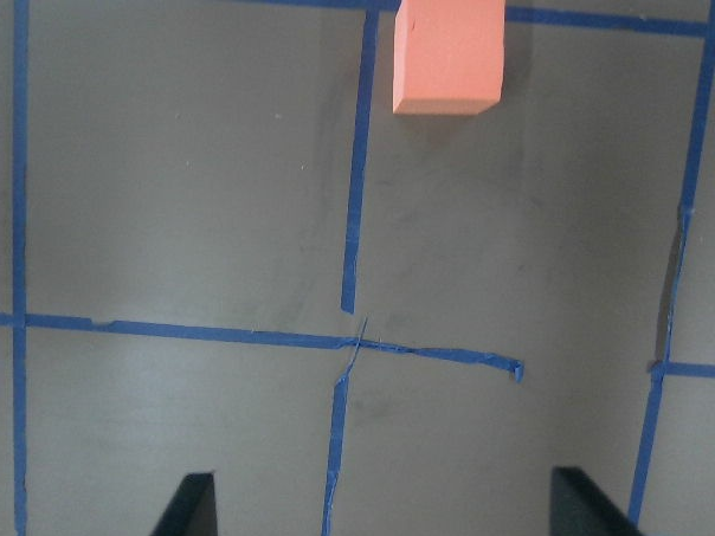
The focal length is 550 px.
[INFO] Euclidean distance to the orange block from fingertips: 10.2 inches.
